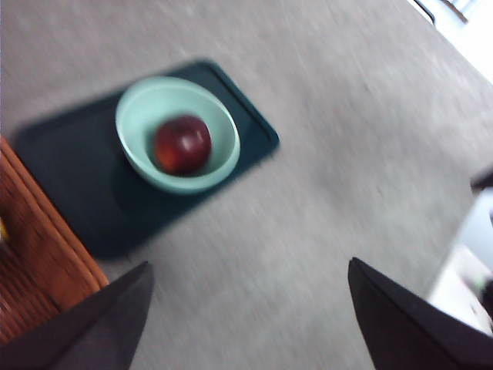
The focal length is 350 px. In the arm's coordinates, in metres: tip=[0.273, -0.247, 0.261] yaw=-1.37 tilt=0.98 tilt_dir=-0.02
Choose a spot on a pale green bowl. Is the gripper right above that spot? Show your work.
Pale green bowl: pixel (152, 100)
Where the gripper would land: (171, 361)
Error right in the picture ≈ -0.057 m
Error up in the picture ≈ 0.244 m
Picture right, in the arm's axes = (cos(yaw), sin(yaw)) = (cos(-1.37), sin(-1.37)) = (0.199, -0.980)
Picture up, in the arm's axes = (-sin(yaw), cos(yaw)) = (0.980, 0.199)
Move = error right · picture right + error up · picture up = -0.057 · (0.199, -0.980) + 0.244 · (0.980, 0.199) = (0.228, 0.104) m
Goal = tip + move = (0.273, -0.247) + (0.228, 0.104) = (0.501, -0.143) m
Length of the move = √(0.228² + 0.104²) = 0.251 m
Lined up (within 0.02 m)? 0.251 ≥ 0.02, so no
